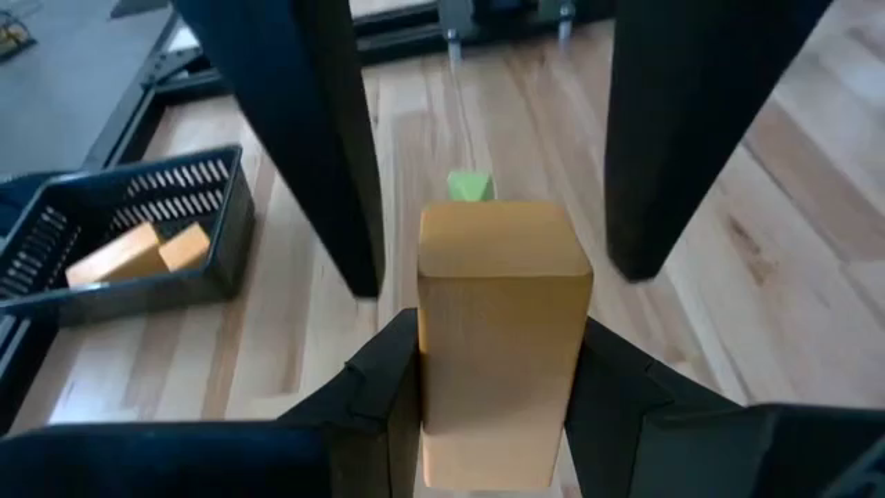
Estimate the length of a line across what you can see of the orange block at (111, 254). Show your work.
Real span: about 5.5 cm
Edges: (78, 261), (159, 246)
Span in pixels = sqrt((159 - 78)^2 + (261 - 246)^2) = 82 px
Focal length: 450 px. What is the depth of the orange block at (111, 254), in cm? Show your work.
Depth = focal length * real span / span in pixels = 450 * 5.5 / 82 = 30.2 cm
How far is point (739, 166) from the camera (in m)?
0.301
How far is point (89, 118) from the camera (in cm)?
212.5
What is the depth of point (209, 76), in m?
0.458
